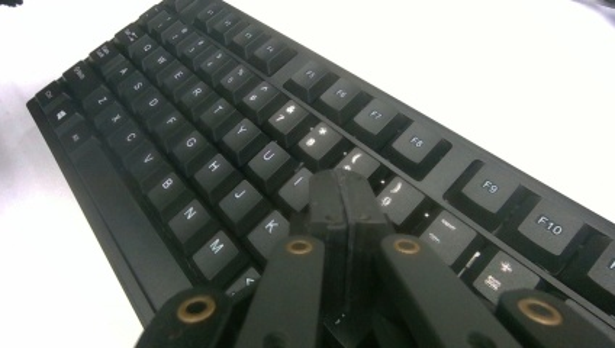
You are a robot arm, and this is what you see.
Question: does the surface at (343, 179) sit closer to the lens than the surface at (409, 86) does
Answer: Yes.

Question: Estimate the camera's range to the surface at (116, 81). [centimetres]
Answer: 17.1

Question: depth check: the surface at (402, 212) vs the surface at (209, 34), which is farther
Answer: surface at (209, 34)

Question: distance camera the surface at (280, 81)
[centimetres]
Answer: 14.7

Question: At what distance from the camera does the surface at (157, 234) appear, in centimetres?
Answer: 12.2

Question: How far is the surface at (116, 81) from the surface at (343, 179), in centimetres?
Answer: 14.9

